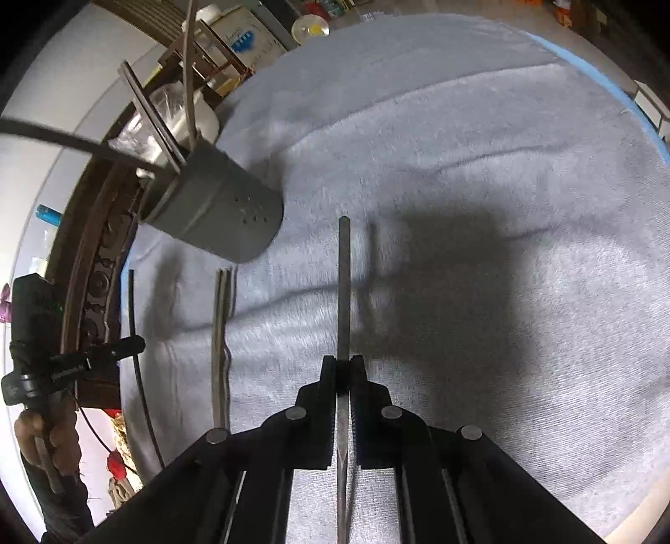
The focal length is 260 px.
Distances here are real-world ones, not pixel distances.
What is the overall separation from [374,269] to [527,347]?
0.333 ft

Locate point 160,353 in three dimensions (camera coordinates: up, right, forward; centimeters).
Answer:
(-7.3, -21.7, 25.1)

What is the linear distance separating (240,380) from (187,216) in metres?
0.127

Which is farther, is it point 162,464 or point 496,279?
point 162,464

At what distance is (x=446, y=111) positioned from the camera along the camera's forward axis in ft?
0.520

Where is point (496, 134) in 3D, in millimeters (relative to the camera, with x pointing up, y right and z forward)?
(117, 115, 136)

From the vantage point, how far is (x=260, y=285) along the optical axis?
7.75 inches

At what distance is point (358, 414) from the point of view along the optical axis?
0.266 ft

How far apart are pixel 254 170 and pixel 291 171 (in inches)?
2.38

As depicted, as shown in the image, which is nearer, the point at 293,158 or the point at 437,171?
the point at 437,171

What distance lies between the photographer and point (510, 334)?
112 millimetres

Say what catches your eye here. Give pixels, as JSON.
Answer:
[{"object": "similar dark utensil", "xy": [344, 284]}]

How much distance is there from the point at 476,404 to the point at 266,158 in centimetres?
28.3

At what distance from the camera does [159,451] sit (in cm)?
21.8

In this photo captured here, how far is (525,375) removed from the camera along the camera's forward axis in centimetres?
10.2

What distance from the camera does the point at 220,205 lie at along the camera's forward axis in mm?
140

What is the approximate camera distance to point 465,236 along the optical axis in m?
0.135

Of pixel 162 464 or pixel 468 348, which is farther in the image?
pixel 162 464
